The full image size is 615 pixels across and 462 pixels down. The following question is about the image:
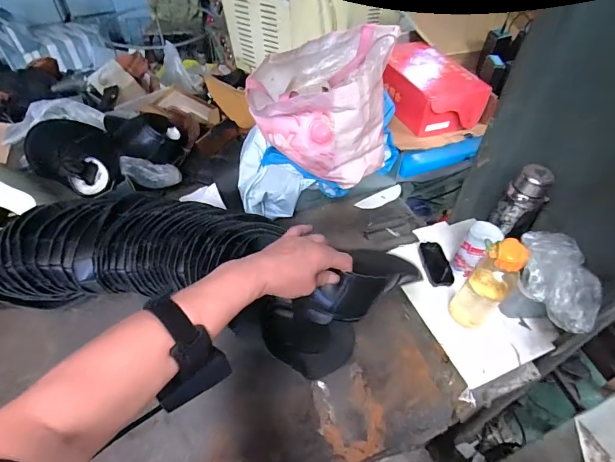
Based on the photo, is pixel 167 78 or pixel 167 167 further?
pixel 167 78

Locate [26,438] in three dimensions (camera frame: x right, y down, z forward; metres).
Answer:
(-0.177, 0.131, 0.236)

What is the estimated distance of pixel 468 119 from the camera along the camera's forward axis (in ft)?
3.285

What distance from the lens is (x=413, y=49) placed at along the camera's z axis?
1.115 meters

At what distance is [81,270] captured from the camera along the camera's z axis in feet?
2.250

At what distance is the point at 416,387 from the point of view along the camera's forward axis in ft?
2.215

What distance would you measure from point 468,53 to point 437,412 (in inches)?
41.61

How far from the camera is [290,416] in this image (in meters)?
0.644

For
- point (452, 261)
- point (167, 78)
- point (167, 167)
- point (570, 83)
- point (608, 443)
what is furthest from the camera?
point (167, 78)

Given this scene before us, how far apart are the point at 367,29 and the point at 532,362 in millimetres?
738

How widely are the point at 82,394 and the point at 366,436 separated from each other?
0.491 m

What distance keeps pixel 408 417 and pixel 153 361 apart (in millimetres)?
498

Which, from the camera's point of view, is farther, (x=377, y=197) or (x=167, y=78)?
(x=167, y=78)

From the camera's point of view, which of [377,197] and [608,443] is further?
[377,197]

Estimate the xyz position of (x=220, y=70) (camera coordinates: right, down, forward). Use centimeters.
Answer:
(-29.8, -55.1, 128.1)

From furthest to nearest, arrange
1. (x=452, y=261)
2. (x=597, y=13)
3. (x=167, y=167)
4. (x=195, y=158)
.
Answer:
(x=195, y=158) → (x=167, y=167) → (x=452, y=261) → (x=597, y=13)

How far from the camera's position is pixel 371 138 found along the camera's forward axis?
806 mm

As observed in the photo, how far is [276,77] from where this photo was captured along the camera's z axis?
2.693 ft

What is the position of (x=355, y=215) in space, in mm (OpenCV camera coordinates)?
(122, -40, 945)

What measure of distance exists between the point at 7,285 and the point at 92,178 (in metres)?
0.274

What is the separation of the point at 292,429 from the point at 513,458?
397 millimetres

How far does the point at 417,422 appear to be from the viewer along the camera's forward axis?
0.635 m

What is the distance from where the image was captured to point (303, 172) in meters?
0.874
